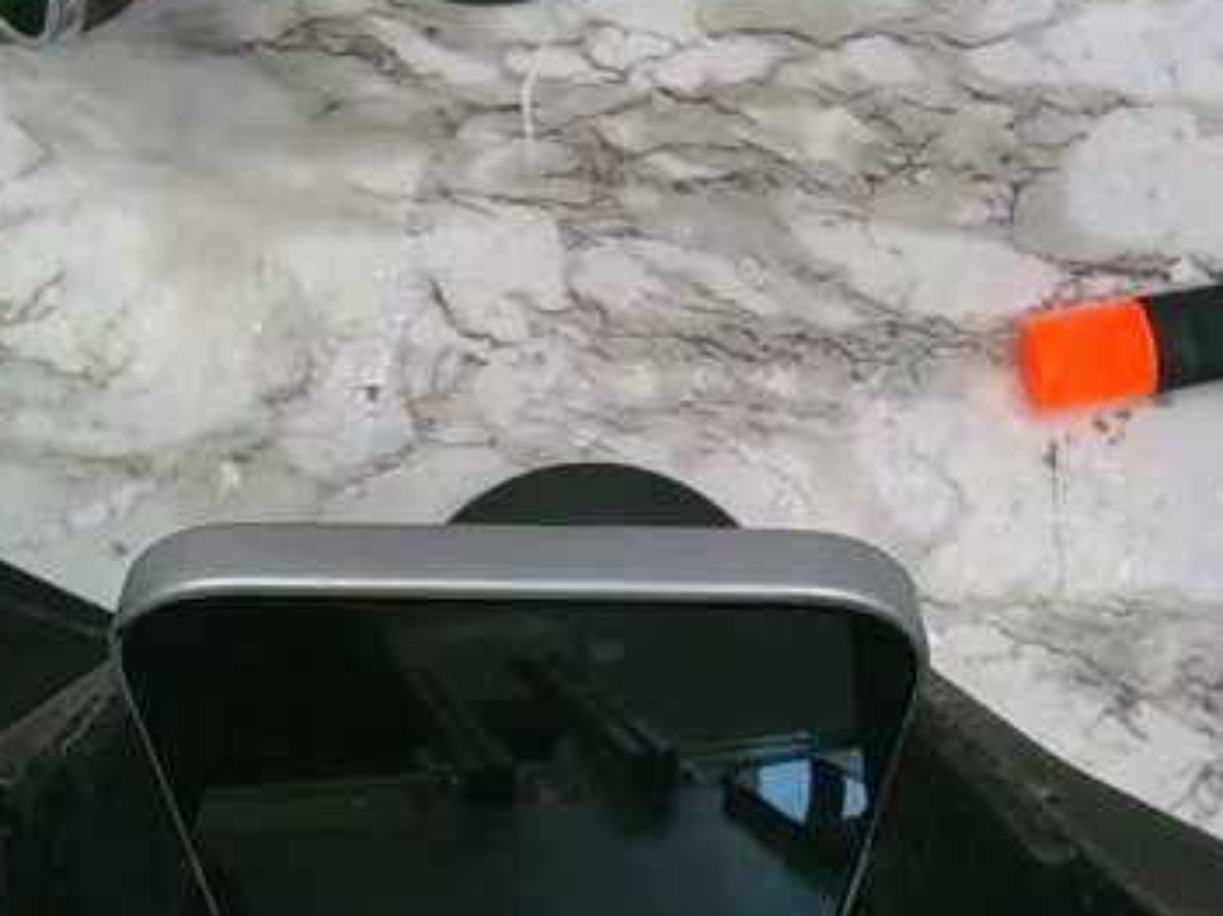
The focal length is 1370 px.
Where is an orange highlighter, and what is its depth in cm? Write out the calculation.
Location: (1207, 332)
Endpoints: (1202, 288), (1219, 377)
Size in pixels = sqrt((1219 - 1202)**2 + (377 - 288)**2) = 91 px
True size ~ 2.5 cm
Depth = focal length * true size / size in pixels = 1370 * 2.5 / 91 = 37.6 cm
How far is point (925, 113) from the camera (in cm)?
39.3
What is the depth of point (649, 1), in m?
0.40
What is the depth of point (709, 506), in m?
0.38
